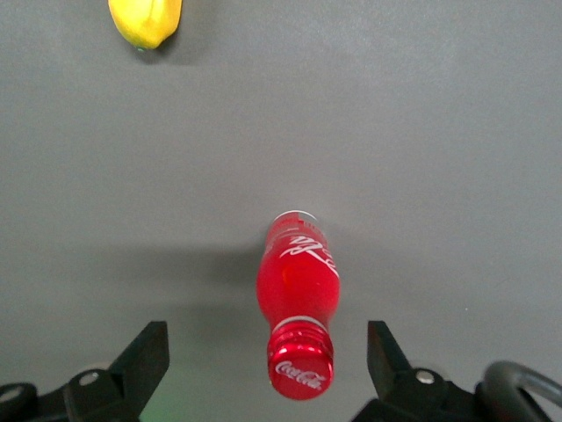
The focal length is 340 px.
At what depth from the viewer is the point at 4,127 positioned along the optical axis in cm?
29.0

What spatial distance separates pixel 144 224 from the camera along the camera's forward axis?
0.310 metres

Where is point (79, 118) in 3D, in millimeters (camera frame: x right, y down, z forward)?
(-177, -81, 289)

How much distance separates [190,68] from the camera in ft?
0.927

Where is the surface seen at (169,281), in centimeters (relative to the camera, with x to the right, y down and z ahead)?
(-11.0, 6.7, 32.1)

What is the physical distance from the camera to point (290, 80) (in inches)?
11.25

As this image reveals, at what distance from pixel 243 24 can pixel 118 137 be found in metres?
0.144

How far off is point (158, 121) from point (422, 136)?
0.757ft

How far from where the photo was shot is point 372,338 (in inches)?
4.96

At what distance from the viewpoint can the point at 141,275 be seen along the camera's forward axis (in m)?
0.320

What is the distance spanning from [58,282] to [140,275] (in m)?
0.080

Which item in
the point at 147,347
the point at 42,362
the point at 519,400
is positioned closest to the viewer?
the point at 519,400

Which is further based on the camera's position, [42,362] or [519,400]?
[42,362]

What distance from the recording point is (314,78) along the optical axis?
28.6 cm

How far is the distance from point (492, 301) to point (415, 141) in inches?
7.01

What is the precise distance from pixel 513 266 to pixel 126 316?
1.242 ft

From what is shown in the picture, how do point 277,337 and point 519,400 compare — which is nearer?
point 519,400

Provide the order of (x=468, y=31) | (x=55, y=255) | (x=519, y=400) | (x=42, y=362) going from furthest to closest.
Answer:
(x=42, y=362) → (x=55, y=255) → (x=468, y=31) → (x=519, y=400)

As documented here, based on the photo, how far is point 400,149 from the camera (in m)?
0.299

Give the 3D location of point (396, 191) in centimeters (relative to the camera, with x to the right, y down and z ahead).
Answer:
(10.1, -1.8, 30.7)

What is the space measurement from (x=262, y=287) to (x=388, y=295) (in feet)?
0.635

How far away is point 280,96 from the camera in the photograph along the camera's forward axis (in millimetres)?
288
